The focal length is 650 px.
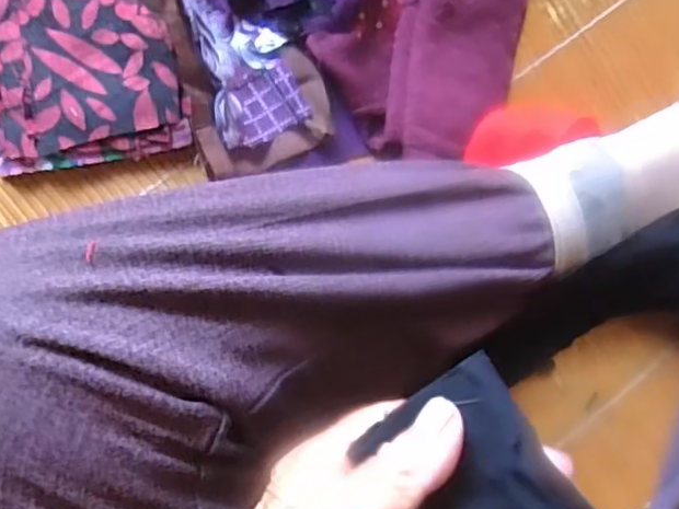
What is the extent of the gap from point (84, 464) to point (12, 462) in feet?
0.07

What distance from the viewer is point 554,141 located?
0.36 metres

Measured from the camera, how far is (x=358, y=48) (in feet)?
1.21

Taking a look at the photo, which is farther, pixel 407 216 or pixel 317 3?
pixel 317 3

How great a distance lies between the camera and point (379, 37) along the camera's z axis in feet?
1.23

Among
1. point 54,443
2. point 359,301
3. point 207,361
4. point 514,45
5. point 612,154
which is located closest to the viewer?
point 54,443

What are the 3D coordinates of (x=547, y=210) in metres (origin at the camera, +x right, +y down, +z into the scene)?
(0.107, -0.021, 0.334)

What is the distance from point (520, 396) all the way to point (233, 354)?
0.21 metres

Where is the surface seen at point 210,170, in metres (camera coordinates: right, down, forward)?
(-0.064, -0.040, 0.334)

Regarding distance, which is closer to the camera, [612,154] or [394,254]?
[394,254]

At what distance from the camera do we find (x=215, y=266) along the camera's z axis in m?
0.25

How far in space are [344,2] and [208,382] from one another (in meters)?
0.23

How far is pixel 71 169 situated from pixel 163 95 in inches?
2.47

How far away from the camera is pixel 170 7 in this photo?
12.81 inches

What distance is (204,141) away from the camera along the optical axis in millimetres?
335

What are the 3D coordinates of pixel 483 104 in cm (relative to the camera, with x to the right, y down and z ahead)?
(8.4, -8.5, 38.6)

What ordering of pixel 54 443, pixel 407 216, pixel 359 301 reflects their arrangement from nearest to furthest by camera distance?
1. pixel 54 443
2. pixel 359 301
3. pixel 407 216

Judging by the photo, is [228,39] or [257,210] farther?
[228,39]

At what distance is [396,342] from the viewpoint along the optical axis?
0.962 feet

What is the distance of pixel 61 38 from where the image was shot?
0.34 metres

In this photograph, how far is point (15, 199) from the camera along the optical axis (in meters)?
0.35

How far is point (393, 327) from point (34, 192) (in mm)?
208

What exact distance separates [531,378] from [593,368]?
0.04 m
